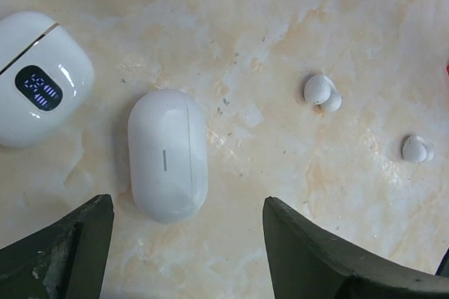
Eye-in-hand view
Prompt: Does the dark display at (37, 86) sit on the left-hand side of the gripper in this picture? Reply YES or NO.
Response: YES

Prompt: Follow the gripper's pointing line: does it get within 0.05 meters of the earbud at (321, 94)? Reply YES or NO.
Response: NO

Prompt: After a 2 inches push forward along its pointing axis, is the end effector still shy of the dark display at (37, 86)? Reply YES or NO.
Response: NO

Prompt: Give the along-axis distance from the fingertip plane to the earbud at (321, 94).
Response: Roughly 0.094 meters ahead of the tips.

